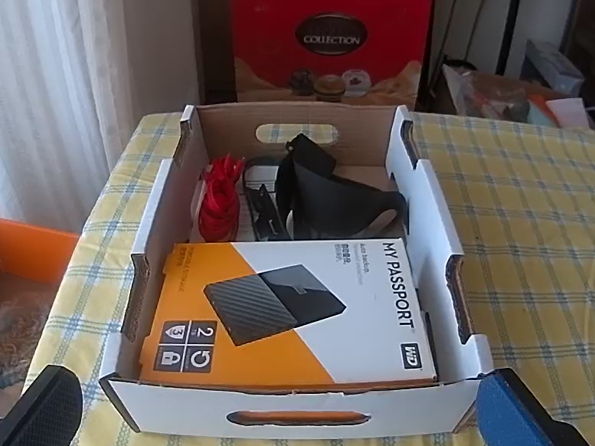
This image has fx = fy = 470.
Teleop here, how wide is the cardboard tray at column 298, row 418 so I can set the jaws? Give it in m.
0.184 m
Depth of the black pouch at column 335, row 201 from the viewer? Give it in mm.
320 mm
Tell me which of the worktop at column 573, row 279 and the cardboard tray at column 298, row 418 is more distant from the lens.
the worktop
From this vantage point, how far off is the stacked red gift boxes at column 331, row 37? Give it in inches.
28.3 in
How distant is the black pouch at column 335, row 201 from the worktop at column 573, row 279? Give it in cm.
20.0 cm
